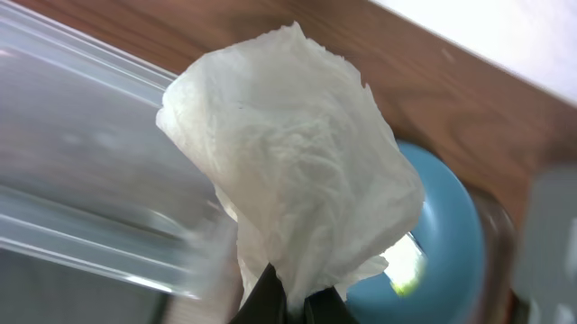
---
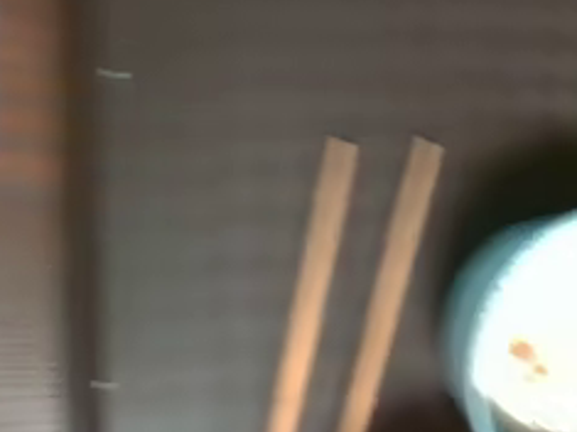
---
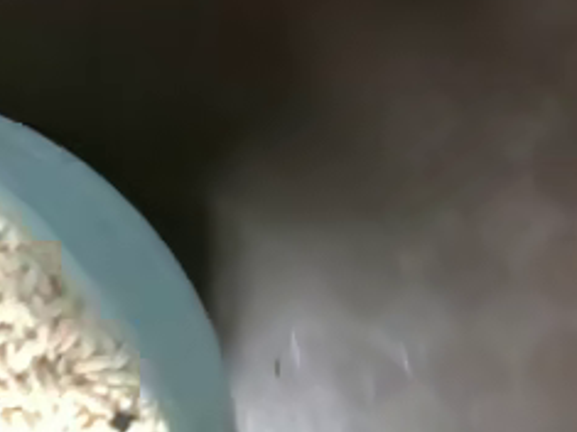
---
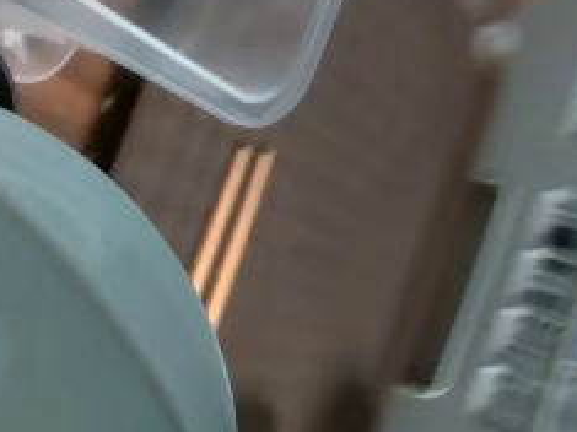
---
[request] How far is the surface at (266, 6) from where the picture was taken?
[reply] ~19.3 cm
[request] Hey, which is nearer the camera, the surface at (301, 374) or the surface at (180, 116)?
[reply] The surface at (180, 116)
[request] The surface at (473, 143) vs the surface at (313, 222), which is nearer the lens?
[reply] The surface at (313, 222)
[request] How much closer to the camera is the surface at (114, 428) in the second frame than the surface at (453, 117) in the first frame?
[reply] 5.5 cm
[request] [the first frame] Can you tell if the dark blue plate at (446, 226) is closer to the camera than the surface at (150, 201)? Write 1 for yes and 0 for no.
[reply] 0
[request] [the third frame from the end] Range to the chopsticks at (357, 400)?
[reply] ~34.0 cm
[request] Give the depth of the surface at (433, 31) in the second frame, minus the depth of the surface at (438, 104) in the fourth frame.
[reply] -15.8 cm
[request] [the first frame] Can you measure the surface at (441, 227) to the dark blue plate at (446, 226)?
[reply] ~0.6 cm
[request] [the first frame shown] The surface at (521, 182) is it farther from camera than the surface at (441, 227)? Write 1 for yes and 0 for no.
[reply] 1
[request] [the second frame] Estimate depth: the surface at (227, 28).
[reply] ~30.4 cm
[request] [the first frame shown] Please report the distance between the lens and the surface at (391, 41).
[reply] ~35.1 cm
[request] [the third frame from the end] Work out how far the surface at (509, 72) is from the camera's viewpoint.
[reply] ~34.3 cm
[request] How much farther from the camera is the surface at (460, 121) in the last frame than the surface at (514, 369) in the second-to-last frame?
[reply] 37.9 cm
